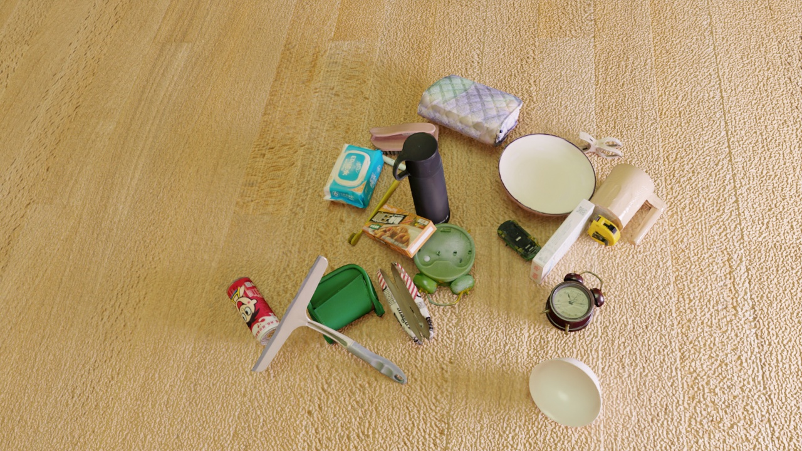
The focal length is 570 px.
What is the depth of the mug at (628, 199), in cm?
107.3
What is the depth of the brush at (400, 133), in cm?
121.8
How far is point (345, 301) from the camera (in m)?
1.038
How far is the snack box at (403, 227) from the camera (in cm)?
110.6
